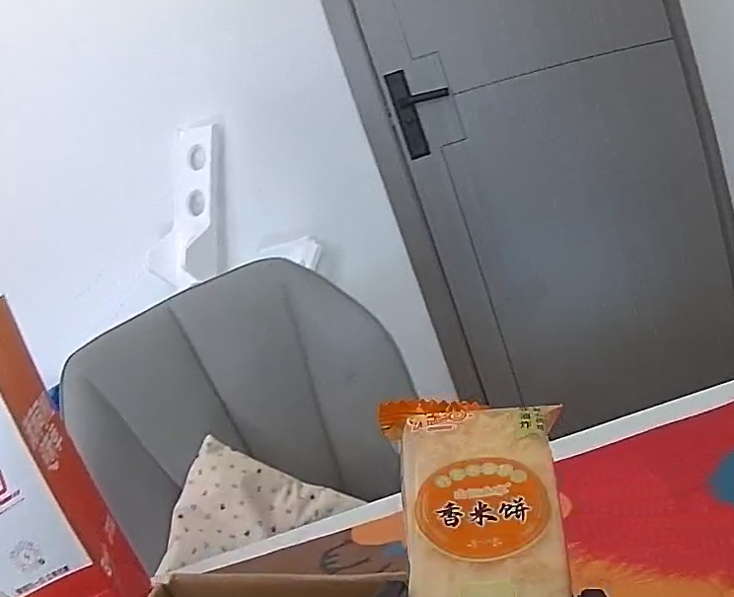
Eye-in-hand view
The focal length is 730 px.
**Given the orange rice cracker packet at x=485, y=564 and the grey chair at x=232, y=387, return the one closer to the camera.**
The orange rice cracker packet.

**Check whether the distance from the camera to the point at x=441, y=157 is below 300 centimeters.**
Yes.

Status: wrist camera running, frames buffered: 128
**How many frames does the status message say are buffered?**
128 frames

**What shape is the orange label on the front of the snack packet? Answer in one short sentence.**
The orange label is oval.

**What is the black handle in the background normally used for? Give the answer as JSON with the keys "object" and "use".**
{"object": "black door handle", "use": "opening and closing the door"}

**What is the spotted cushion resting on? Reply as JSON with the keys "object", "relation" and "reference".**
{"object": "spotted cushion", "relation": "on", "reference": "grey chair"}

